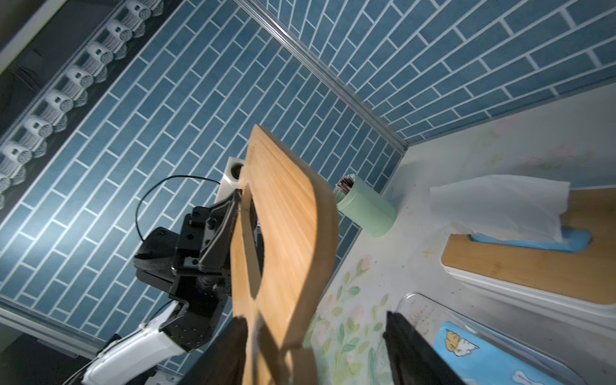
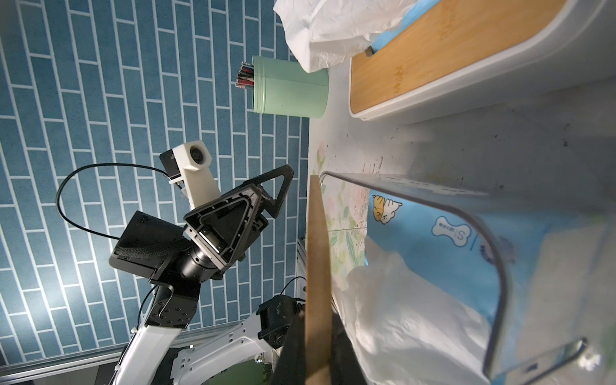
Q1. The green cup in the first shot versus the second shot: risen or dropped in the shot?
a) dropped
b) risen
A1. a) dropped

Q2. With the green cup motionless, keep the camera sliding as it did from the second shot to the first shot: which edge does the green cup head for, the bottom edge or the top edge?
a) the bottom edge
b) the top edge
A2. a) the bottom edge

